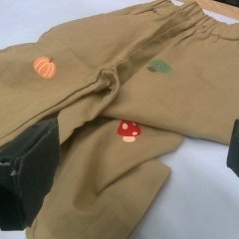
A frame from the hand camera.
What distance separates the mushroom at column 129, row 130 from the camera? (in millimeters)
I'd say 212 mm.
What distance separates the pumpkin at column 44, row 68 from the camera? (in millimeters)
I'd say 266 mm.
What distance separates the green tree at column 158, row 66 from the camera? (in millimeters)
I'd say 269 mm.
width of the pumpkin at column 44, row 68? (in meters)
About 0.029 m.
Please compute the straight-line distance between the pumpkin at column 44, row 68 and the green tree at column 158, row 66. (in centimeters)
approx 14.1 cm
